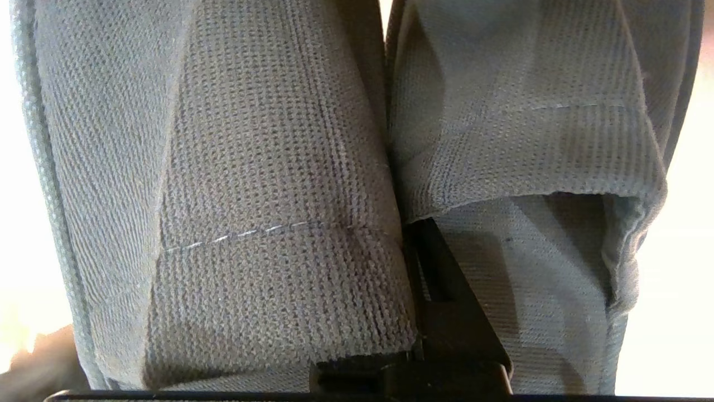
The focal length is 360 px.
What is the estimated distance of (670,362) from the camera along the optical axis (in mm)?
349

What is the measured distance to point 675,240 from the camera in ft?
1.032

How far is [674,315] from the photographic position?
1.100ft

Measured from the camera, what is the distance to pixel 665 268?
32.4 centimetres

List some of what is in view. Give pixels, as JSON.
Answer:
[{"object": "slippers", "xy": [268, 167]}]
